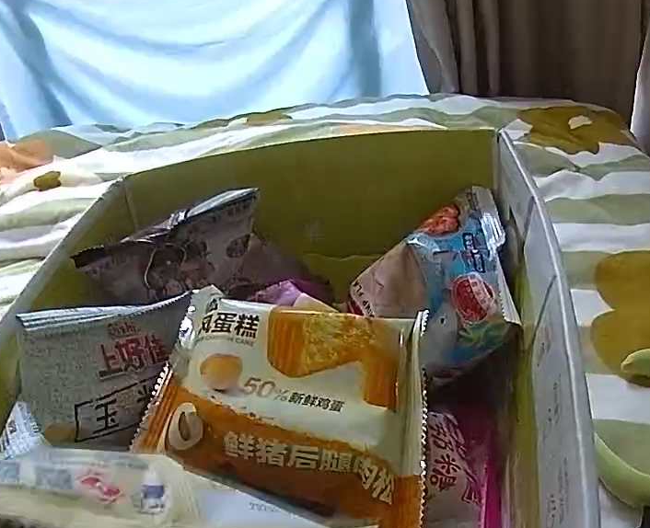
How much further from the lens than the point at (327, 474) is the point at (78, 426)?
[A] 0.034 m
[B] 0.020 m
A
What's the distance to the point at (441, 292) from the camera position?
[A] 0.272 m
[B] 0.166 m
[C] 0.062 m
[D] 0.101 m
A
What's the depth to the point at (224, 63)?
[A] 0.495 m
[B] 1.504 m
[C] 0.863 m
B
Tell me the distance from the viewpoint to the point at (257, 181).
[A] 0.360 m
[B] 0.766 m
[C] 1.626 m
A
How far from the camera would you say the point at (39, 152) is?
[A] 1.296 m
[B] 2.819 m
[C] 6.130 m
A
What's the depth of the point at (30, 157) in this frame?
[A] 1.281 m
[B] 1.813 m
A
